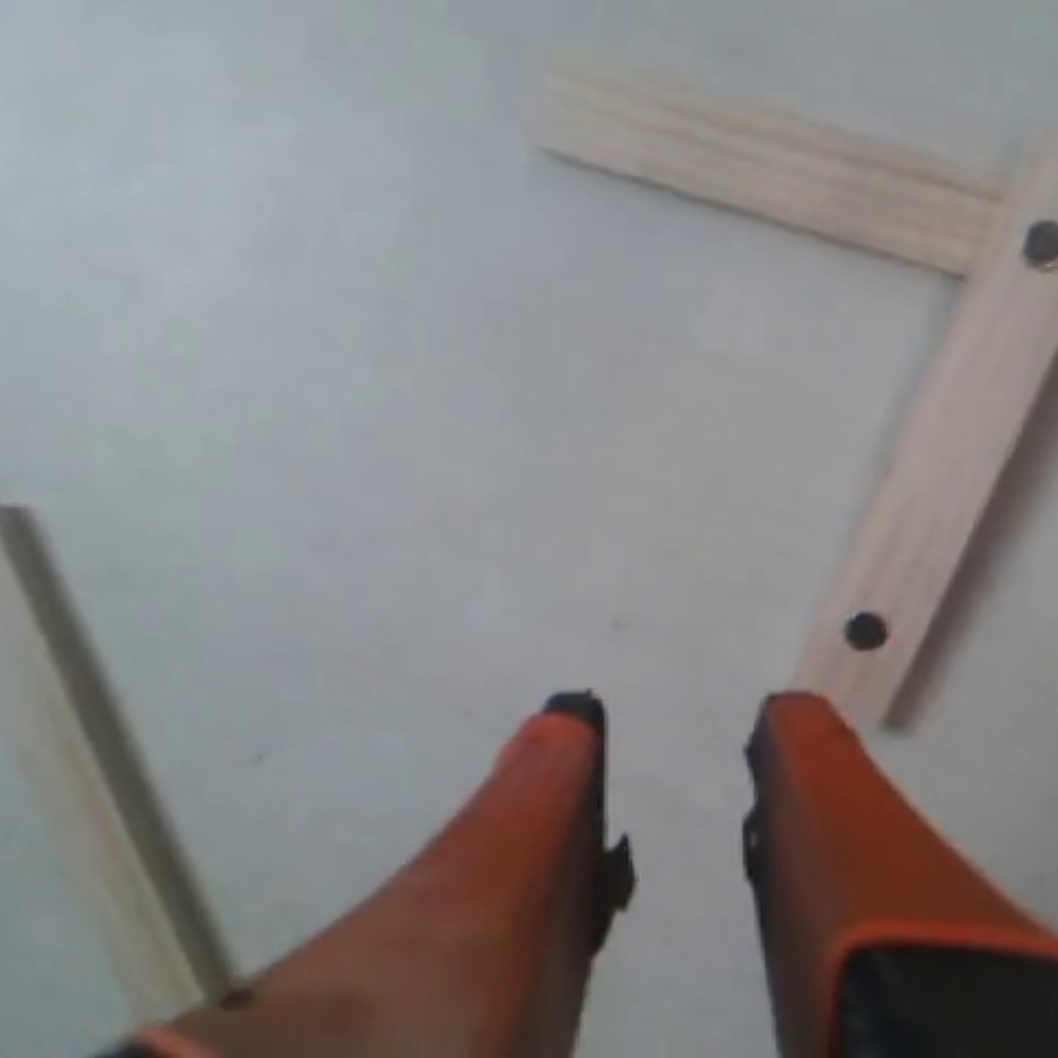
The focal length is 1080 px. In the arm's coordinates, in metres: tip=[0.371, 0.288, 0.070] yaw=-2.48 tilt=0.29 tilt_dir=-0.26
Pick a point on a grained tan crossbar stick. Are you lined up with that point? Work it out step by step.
Grained tan crossbar stick: pixel (814, 177)
Where the gripper would land: (759, 605)
Gap right in the picture: about 0.007 m
Gap up in the picture: about 0.076 m
Picture right, in the arm's axes = (cos(yaw), sin(yaw)) = (cos(-2.48), sin(-2.48)) = (-0.789, -0.614)
Picture up, in the arm's axes = (-sin(yaw), cos(yaw)) = (0.614, -0.789)
Move = gap right * picture right + gap up * picture up = 0.007 * (-0.789, -0.614) + 0.076 * (0.614, -0.789) = (0.041, -0.064) m
Target = tip + move = (0.371, 0.288) + (0.041, -0.064) = (0.412, 0.224) m
Distance to move = sqrt(0.041^2 + (-0.064)^2) = 0.076 m
Lined up (within 0.02 m)? 0.076 >= 0.02, so no
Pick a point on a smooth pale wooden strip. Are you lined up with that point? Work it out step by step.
Smooth pale wooden strip: pixel (1015, 314)
Where the gripper would land: (759, 605)
Gap right in the picture: about 0.042 m
Gap up in the picture: about 0.054 m
Picture right, in the arm's axes = (cos(yaw), sin(yaw)) = (cos(-2.48), sin(-2.48)) = (-0.789, -0.614)
Picture up, in the arm's axes = (-sin(yaw), cos(yaw)) = (0.614, -0.789)
Move = gap right * picture right + gap up * picture up = 0.042 * (-0.789, -0.614) + 0.054 * (0.614, -0.789) = (0.000, -0.068) m
Target = tip + move = (0.371, 0.288) + (0.000, -0.068) = (0.371, 0.220) m
Distance to move = sqrt(0.000^2 + (-0.068)^2) = 0.068 m
Lined up (within 0.02 m)? 0.068 >= 0.02, so no
